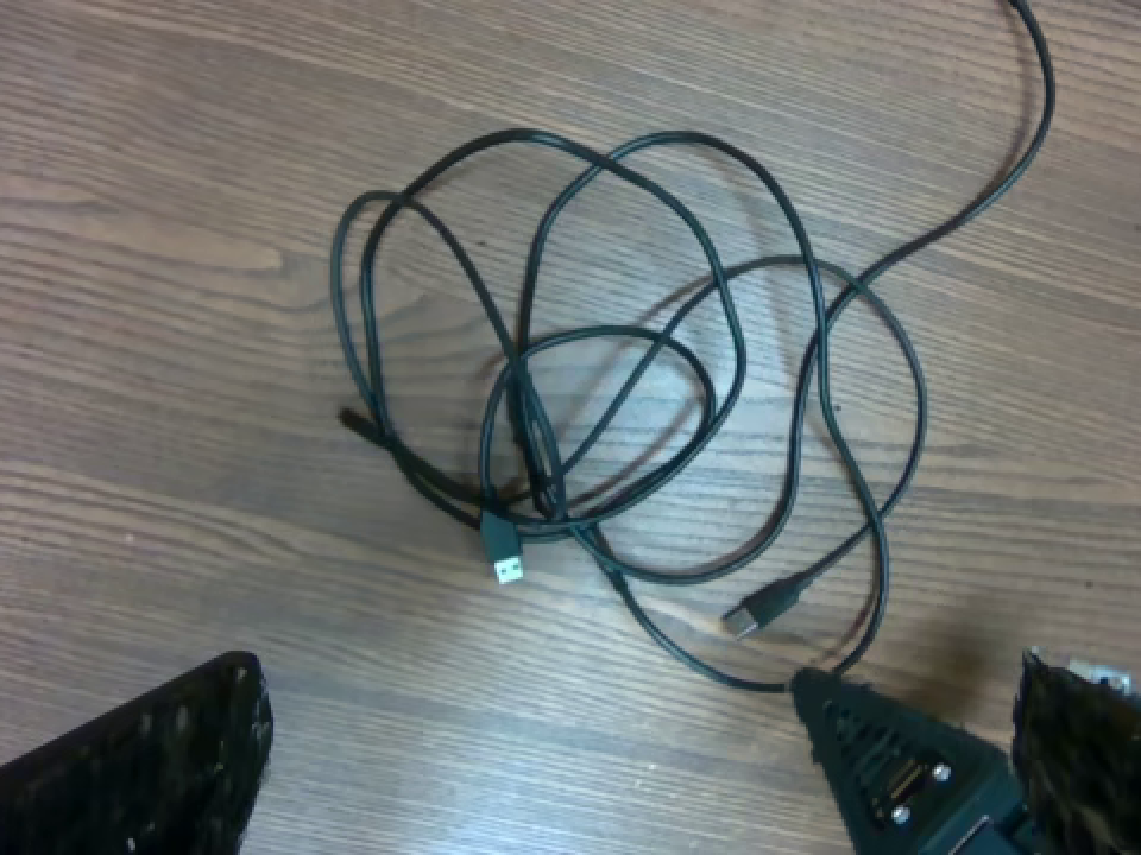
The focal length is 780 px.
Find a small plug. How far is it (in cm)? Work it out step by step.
Position in the image: (500, 535)
Edges: (495, 516), (511, 580)
Size in pixels = sqrt((511 - 495)^2 + (580 - 516)^2) = 66 px
True size ≈ 3.1 cm
Distance from the camera = focal length * true size / size in pixels = 780 * 3.1 / 66 = 36.6 cm
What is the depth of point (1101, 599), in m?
0.432
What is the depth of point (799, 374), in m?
0.398
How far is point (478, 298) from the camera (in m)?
0.372
